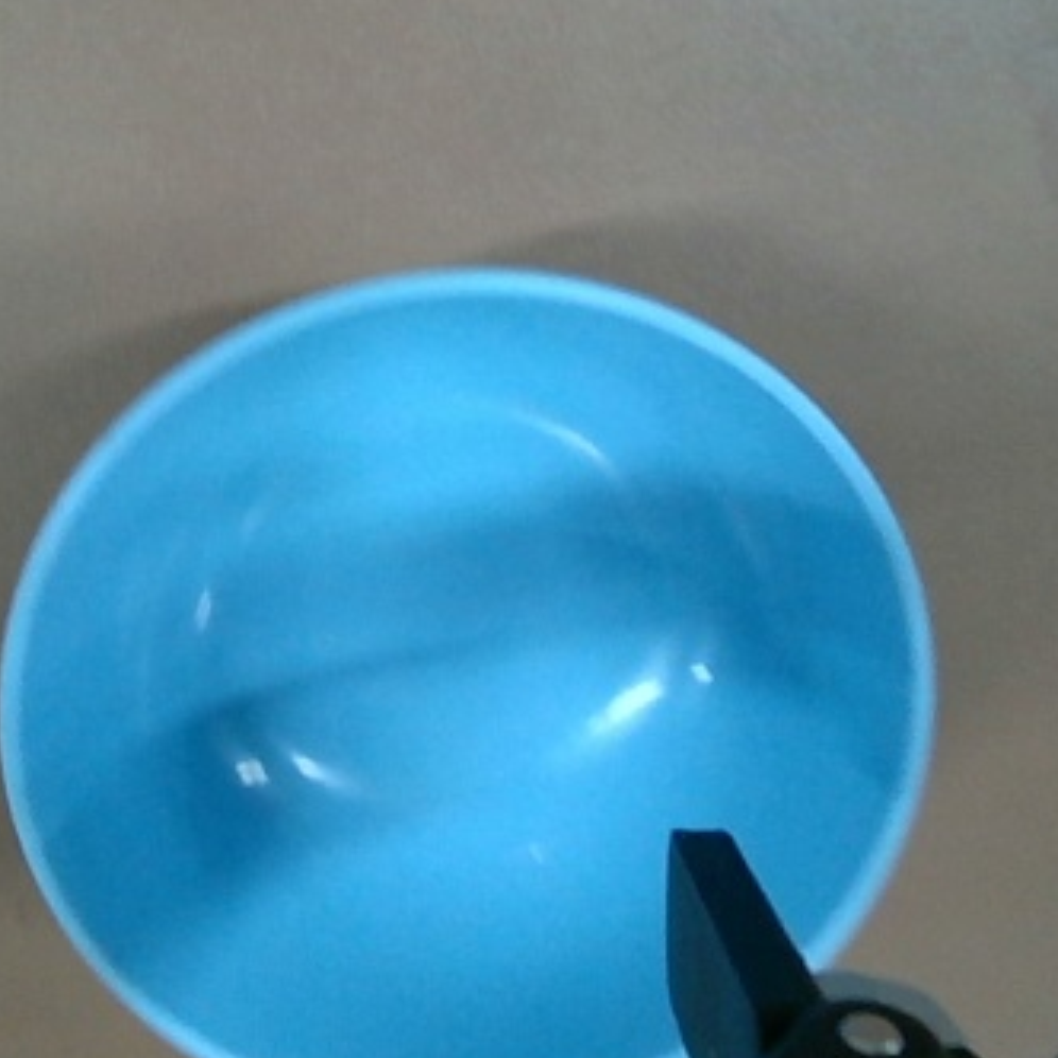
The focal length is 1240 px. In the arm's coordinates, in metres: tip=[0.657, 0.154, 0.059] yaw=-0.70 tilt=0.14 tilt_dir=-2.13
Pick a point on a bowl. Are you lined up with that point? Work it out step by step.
Bowl: at (466, 693)
Where the gripper would land: (321, 666)
Error right in the picture: about 0.026 m
Error up in the picture: about -0.006 m
Picture right, in the arm's axes = (cos(yaw), sin(yaw)) = (cos(-0.70), sin(-0.70)) = (0.765, -0.644)
Picture up, in the arm's axes = (-sin(yaw), cos(yaw)) = (0.644, 0.765)
Move = error right * picture right + error up * picture up = 0.026 * (0.765, -0.644) + (-0.006) * (0.644, 0.765) = (0.016, -0.021) m
New position = tip + move = (0.657, 0.154) + (0.016, -0.021) = (0.673, 0.133) m
Length of the move = sqrt(0.016^2 + (-0.021)^2) = 0.026 m
Lined up (within 0.02 m)? 0.026 >= 0.02, so no
